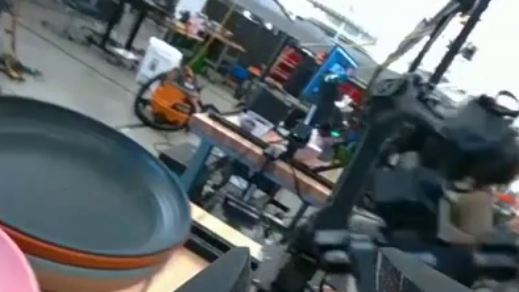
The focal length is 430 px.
Question: Where does the orange plate at <100, 265> sit laterally compared with the fingertips? [centimeters] Just the number. Count right as positive.
Answer: -12.6

Question: How far back from the lens is the orange plate at <100, 265>? [centimeters] Just the number.
Answer: 27.3

